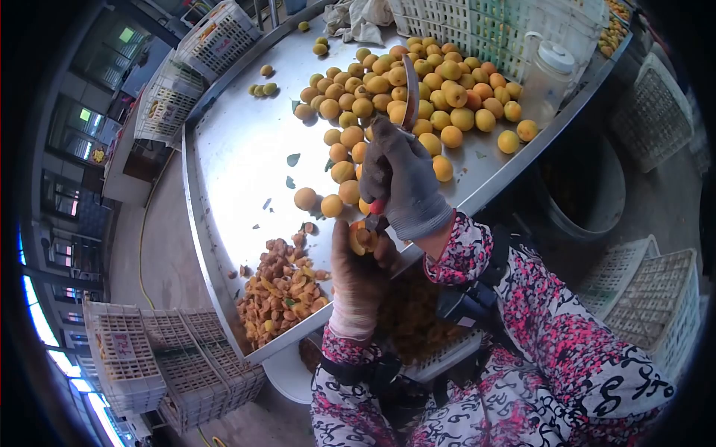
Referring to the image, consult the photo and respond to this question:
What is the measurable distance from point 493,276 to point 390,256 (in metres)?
0.131

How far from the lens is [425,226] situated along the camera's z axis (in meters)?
0.208

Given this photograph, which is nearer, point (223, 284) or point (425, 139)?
point (425, 139)

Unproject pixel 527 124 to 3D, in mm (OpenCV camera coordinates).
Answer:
(292, -186, 319)

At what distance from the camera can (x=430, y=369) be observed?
451mm

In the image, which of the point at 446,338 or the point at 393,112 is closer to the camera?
the point at 393,112

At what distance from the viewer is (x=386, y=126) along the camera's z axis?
0.178 metres

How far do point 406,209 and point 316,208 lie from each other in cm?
28.0

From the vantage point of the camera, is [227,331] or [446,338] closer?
[227,331]

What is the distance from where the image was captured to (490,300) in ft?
0.651

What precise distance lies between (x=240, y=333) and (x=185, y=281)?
1.120 m

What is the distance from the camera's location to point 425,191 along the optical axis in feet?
0.635

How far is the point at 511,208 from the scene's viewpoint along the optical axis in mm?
533

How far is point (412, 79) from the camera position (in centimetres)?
16.5

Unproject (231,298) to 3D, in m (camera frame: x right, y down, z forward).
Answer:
(-0.347, 0.186, 0.474)

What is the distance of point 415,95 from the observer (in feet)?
0.567

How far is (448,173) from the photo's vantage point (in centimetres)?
36.6

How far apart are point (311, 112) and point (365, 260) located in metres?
0.402

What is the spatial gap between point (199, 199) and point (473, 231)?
2.426ft

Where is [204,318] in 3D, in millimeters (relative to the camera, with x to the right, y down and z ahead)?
(-833, 476, 853)

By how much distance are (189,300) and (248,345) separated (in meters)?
1.161
